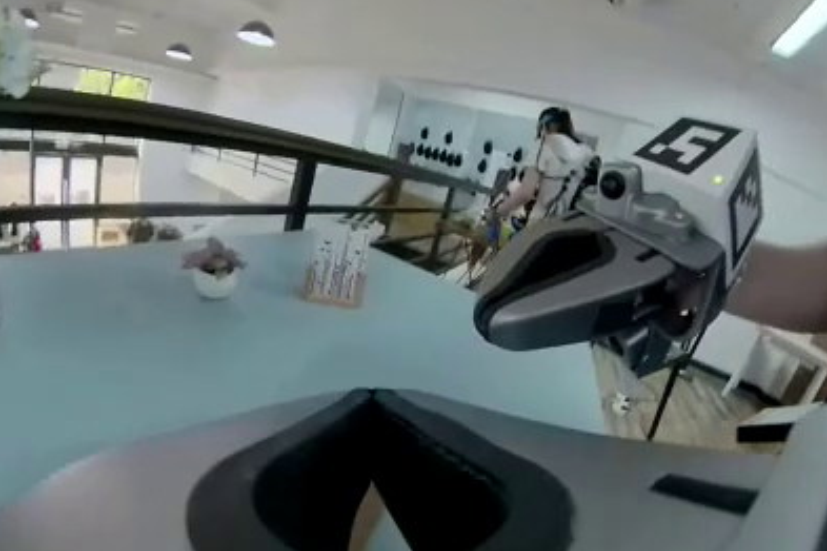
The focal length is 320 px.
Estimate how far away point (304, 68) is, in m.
5.107
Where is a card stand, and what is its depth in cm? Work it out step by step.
Pixel: (337, 266)
Edge pixels: (311, 255), (365, 267)
Span in pixels = sqrt((365 - 311)^2 + (267 - 255)^2) = 55 px
Actual span ≈ 9.4 cm
Depth = focal length * actual span / span in pixels = 320 * 9.4 / 55 = 54.7 cm
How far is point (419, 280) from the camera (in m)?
0.770
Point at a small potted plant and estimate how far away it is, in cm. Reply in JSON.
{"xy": [213, 270], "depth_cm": 42.1}
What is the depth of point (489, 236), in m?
1.805
